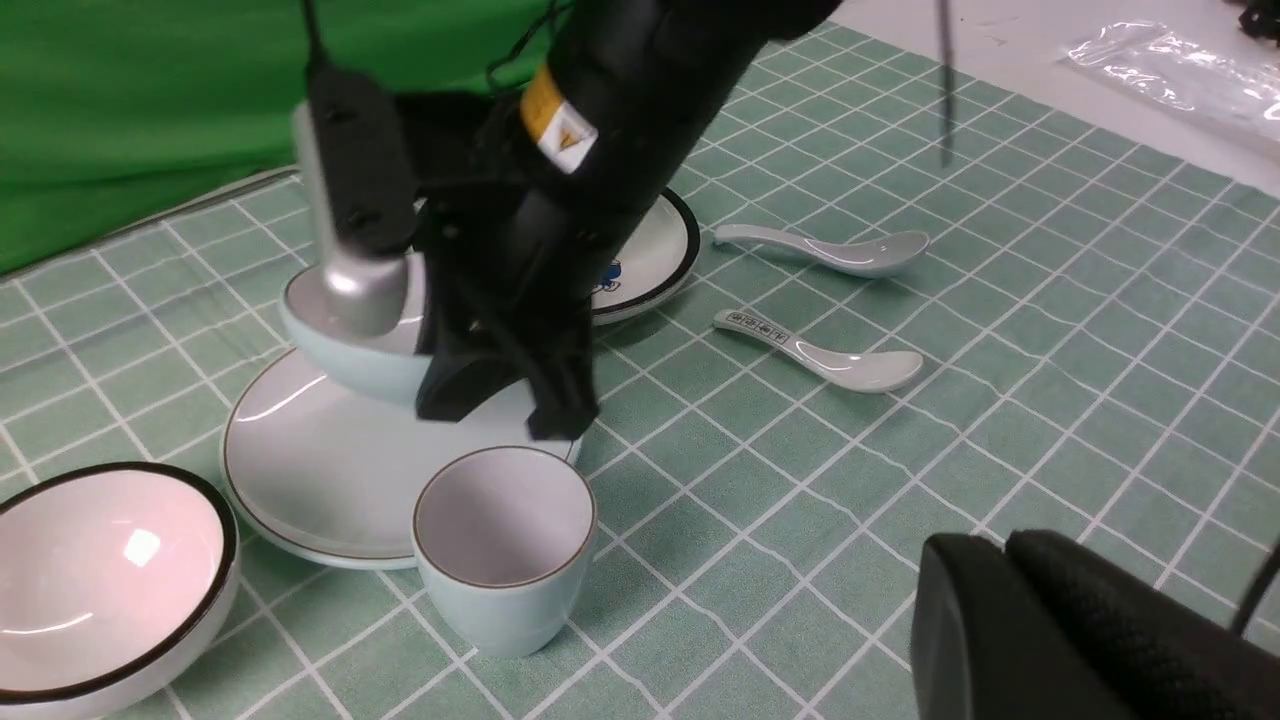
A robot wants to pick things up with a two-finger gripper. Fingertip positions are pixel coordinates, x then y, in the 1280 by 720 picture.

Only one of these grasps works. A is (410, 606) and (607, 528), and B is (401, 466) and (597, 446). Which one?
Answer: A

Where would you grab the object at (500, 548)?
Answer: [[397, 568], [616, 544]]

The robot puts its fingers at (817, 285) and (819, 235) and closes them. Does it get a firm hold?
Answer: Yes

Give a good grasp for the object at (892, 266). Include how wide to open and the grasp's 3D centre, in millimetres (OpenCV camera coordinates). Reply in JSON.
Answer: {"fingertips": [[858, 238], [869, 292]], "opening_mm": 62, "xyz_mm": [150, -73, 616]}

